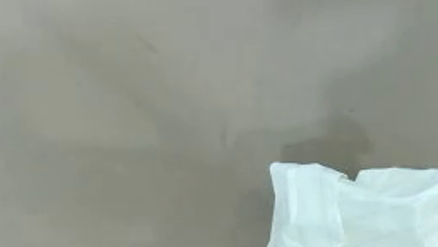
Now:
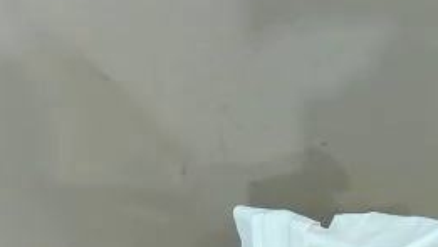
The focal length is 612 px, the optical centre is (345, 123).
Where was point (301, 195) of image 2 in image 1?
[329, 156]
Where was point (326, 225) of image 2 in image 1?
[353, 179]
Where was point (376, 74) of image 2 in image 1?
[395, 51]
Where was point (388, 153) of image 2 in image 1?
[405, 120]
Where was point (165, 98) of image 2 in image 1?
[208, 70]
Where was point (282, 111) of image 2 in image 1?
[312, 82]
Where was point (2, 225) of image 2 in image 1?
[50, 189]
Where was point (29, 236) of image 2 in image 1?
[76, 198]
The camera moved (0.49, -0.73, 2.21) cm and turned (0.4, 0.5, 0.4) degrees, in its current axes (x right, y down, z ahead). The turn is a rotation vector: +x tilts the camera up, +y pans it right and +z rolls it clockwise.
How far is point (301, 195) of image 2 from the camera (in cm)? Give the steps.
Same point in image 1: (329, 156)
Lens distortion: small
With the camera's turn undone = (329, 156) rotated by (-0.4, -0.5, -0.4) degrees = (324, 160)
Shift in y = 160 - 195 = -35 px
Pixels from centre = 160 - 123 = 37 px
Depth = (focal length * move down - pixels from centre * move ahead) / shift = (612 * (-0.73) - 37 * 2.21) / (-35) = (-446.76 - 81.77) / (-35) = -528.53 / (-35) = 15.1 cm
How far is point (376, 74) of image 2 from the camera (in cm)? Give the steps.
Same point in image 1: (395, 51)
Lens distortion: small
With the camera's turn undone = (395, 51) rotated by (-0.4, -0.5, -0.4) degrees = (389, 55)
Shift in y = 55 - 74 = -19 px
Pixels from centre = 55 - 123 = -68 px
Depth = (focal length * move down - pixels from centre * move ahead) / shift = (612 * (-0.73) - (-68) * 2.21) / (-19) = (-446.76 - (-150.28)) / (-19) = -296.48 / (-19) = 15.6 cm
